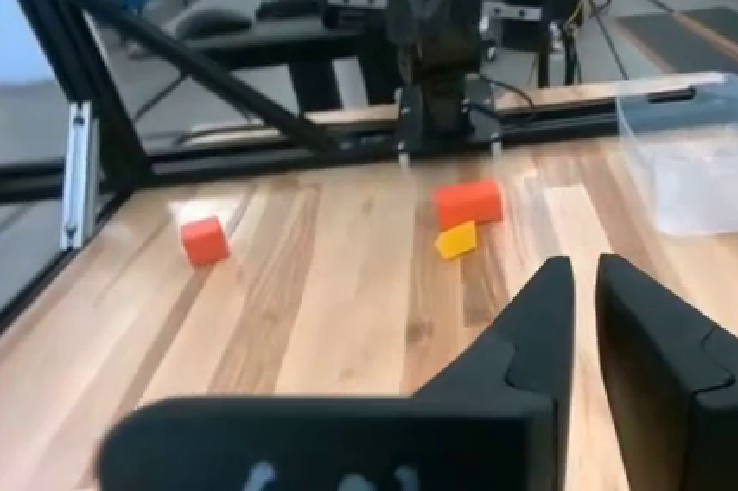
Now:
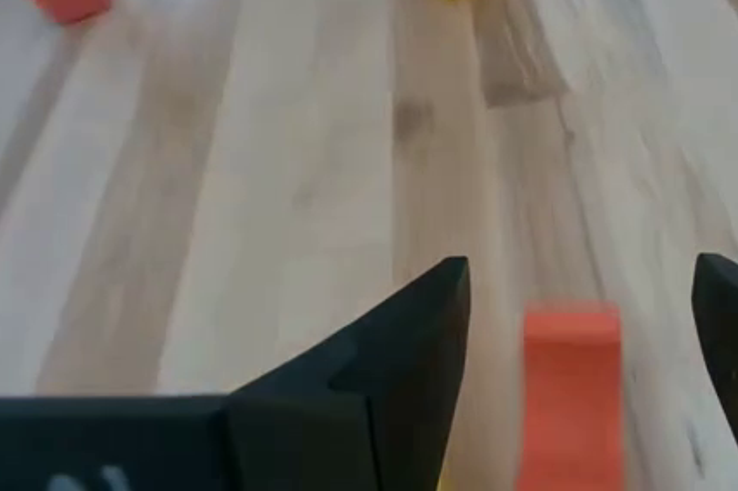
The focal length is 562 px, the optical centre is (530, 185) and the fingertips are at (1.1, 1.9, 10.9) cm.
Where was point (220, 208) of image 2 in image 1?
[291, 382]
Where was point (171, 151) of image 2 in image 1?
[262, 346]
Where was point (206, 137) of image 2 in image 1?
[285, 339]
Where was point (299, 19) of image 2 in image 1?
[350, 267]
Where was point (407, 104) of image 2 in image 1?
[416, 321]
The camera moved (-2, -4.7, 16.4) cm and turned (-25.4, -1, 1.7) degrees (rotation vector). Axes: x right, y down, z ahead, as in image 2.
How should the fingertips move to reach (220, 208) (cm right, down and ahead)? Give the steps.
Same point in image 1: (291, 382)
Lens distortion: small
Without the rotation = (291, 382) rotated by (25.4, 1, -1.7) degrees = (317, 131)
Shift in x = 317 - 220 = 97 px
Pixels from centre = 317 - 530 = -213 px
Depth = (focal length × move right - pixels from centre × move ahead) / shift = (562 × (-2) - (-213) × 16.4) / 97 = (-1124 - (-3493.2)) / 97 = 2369.2 / 97 = 24.4 cm
Right of the camera = (x - centre x) × depth / focal length = (220 - 530) × 24.4 / 562 = -13.5 cm
Down from the camera = (y - centre y) × depth / focal length = (208 - 185) × 24.4 / 562 = 1.0 cm
From the fingertips = (right, down, depth) - fingertips = (-13.5, 1.0, 24.4) - (1.1, 1.9, 10.9) = (-14.6, -0.9, 13.5) cm
Between the fingers? no
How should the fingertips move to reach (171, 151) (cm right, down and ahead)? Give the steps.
Same point in image 1: (262, 346)
Lens distortion: small
Without the rotation = (262, 346) rotated by (25.4, 1, -1.7) degrees = (282, 99)
Shift in x = 282 - 171 = 111 px
Pixels from centre = 282 - 530 = -248 px
Depth = (focal length × move right - pixels from centre × move ahead) / shift = (562 × (-2) - (-248) × 16.4) / 111 = (-1124 - (-4067.2)) / 111 = 2943.2 / 111 = 26.5 cm
Right of the camera ≈ -17.1 cm
Down from the camera ≈ -1.6 cm
From the fingertips = (right, down, depth) - fingertips = (-17.1, -1.6, 26.5) - (1.1, 1.9, 10.9) = (-18.2, -3.5, 15.6) cm
Between the fingers? no
